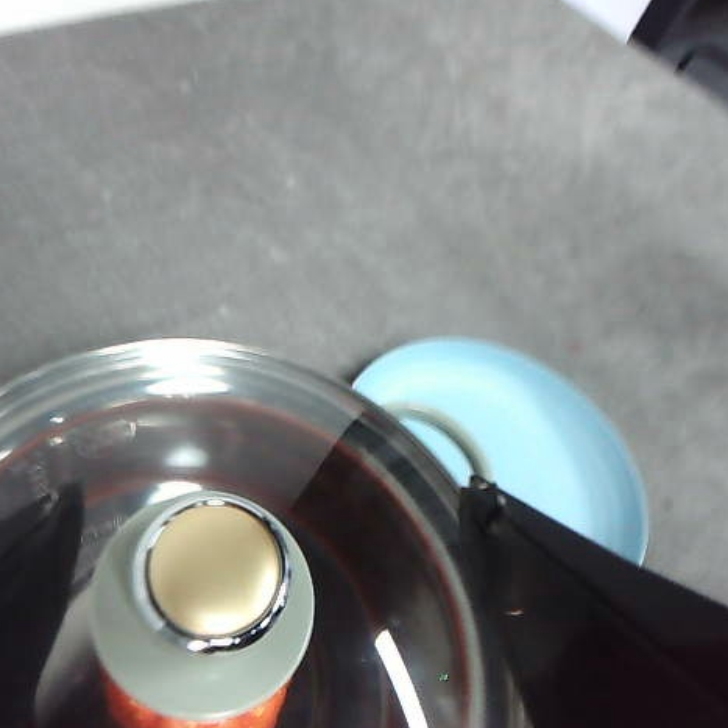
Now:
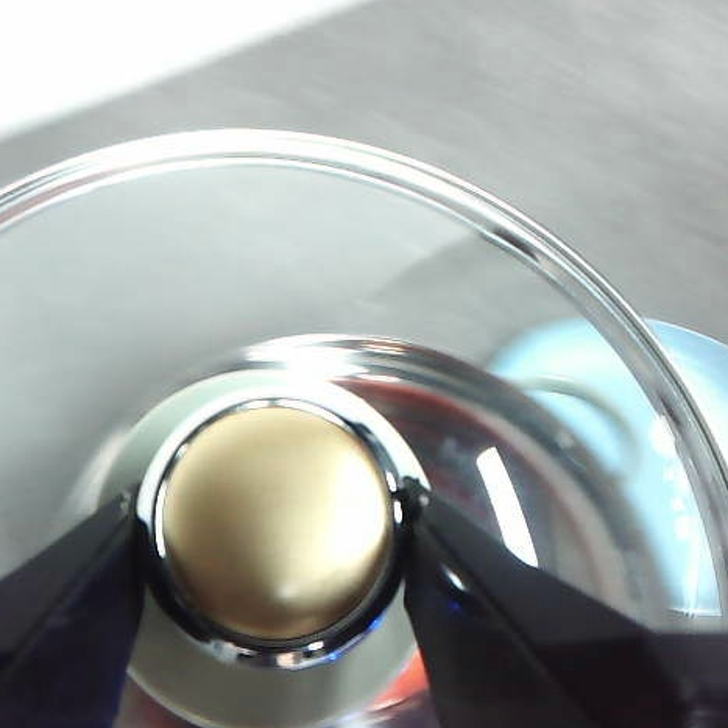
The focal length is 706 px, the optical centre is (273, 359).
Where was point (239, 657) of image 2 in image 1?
moved
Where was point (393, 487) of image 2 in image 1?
moved
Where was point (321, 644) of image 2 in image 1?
moved
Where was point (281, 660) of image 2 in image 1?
moved
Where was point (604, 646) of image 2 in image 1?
on the gripper
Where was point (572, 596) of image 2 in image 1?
on the gripper
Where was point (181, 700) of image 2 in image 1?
moved
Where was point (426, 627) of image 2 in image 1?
on the gripper
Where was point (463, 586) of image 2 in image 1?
on the gripper
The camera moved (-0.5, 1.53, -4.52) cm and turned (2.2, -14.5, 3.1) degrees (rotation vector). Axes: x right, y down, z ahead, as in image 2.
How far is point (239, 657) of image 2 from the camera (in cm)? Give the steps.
Match in image 1: it moved, so can't triangulate
Estimated depth ≈ 10.4 cm
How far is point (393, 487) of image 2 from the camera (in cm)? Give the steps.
Match in image 1: it moved, so can't triangulate
Estimated depth ≈ 11.6 cm
